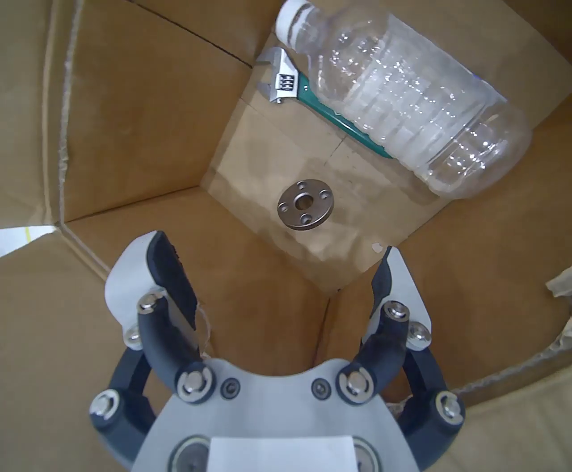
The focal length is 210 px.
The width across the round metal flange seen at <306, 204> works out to 6.3 centimeters.
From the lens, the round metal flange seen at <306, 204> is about 23.8 centimeters away.
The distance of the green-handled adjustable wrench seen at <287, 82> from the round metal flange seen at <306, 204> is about 11.8 centimeters.
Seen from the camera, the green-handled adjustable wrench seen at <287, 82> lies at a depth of 19.4 centimeters.
